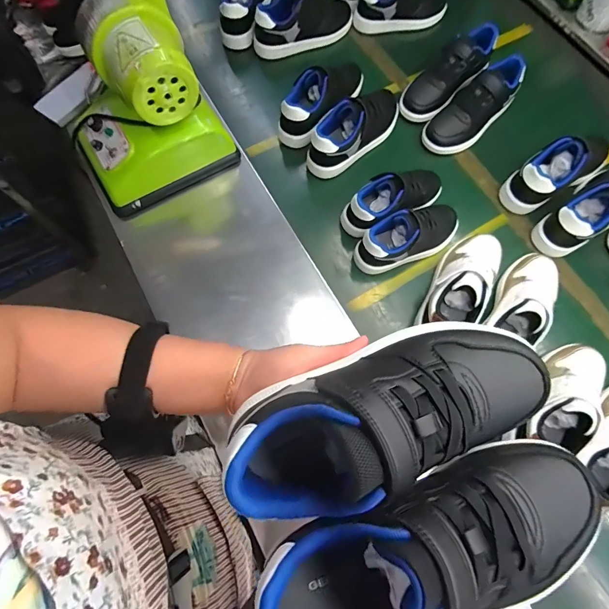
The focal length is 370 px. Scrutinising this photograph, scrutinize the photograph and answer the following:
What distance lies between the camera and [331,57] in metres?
0.789

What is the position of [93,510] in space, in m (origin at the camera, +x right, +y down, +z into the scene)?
(-0.103, 0.100, 0.181)

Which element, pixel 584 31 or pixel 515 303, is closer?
pixel 515 303

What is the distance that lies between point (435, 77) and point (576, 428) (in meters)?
0.637

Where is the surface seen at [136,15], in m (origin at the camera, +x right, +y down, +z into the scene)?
(-0.223, -0.383, 0.473)

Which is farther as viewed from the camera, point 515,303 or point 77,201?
point 77,201

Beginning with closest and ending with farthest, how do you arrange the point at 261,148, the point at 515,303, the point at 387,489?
the point at 387,489, the point at 515,303, the point at 261,148

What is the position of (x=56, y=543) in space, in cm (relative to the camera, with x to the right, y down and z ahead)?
(-10.4, 9.9, 15.4)

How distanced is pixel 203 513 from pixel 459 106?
2.471ft

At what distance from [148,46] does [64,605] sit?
1.838 ft

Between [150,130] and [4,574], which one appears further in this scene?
[150,130]

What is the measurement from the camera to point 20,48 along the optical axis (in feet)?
4.375

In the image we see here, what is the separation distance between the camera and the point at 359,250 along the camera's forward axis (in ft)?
2.112

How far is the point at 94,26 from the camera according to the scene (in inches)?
18.13

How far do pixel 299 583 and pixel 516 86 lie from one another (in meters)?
0.824

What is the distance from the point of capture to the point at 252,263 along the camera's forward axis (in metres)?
0.622

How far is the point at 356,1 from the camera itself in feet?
2.520

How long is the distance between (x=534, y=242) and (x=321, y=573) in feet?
2.067

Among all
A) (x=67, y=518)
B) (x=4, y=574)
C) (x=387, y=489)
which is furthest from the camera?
(x=387, y=489)

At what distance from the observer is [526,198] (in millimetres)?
649

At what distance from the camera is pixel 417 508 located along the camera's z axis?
0.210 m

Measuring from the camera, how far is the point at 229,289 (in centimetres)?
61.2

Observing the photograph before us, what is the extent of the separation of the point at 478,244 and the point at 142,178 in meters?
0.557
